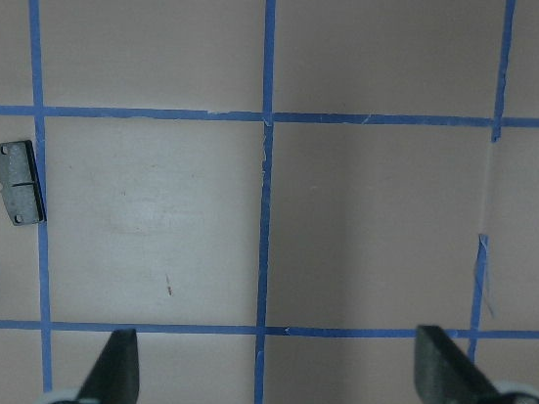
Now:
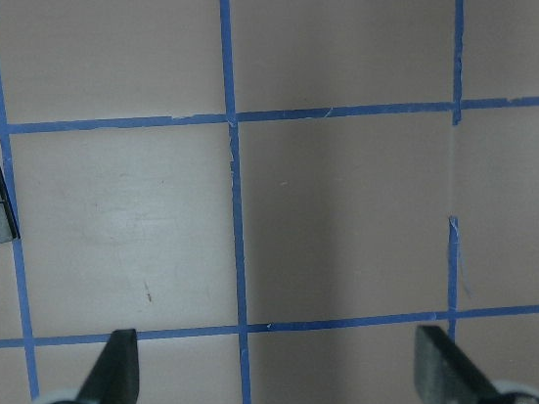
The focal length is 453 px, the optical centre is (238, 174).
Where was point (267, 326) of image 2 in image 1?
[285, 329]
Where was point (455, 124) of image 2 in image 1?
[493, 141]
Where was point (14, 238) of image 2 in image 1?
[40, 220]
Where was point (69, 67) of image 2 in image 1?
[110, 53]
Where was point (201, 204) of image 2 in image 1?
[229, 202]
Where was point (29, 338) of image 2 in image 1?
[47, 322]
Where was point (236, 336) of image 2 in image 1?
[253, 336]
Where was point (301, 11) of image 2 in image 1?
[347, 14]
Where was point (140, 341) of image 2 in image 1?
[156, 335]
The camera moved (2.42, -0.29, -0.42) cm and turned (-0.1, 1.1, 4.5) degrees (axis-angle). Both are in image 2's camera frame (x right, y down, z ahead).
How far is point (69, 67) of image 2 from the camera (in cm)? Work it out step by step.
Match in image 1: (110, 53)
Lens distortion: small
Corrected for the turn = (110, 53) rotated by (0.1, -1.1, -4.5) degrees = (91, 62)
Disparity in x = 91 − 69 = 22 px
Pixels from centre = 91 − 238 = -147 px
Depth = (focal length × move right − pixels from centre × move ahead) ÷ disparity = (453 × 2.42 − (-147) × (-0.42)) ÷ 22 = (1096.26 − 61.74) ÷ 22 = 1034.52 ÷ 22 = 47.0 cm
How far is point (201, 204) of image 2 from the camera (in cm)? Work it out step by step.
Match in image 1: (229, 202)
Lens distortion: small
Corrected for the turn = (229, 202) rotated by (0.1, -1.1, -4.5) degrees = (223, 202)
Disparity in x = 223 − 201 = 22 px
Pixels from centre = 223 − 238 = -15 px
Depth = (focal length × move right − pixels from centre × move ahead) ÷ disparity = (453 × 2.42 − (-15) × (-0.42)) ÷ 22 = (1096.26 − 6.3) ÷ 22 = 1089.96 ÷ 22 = 49.5 cm
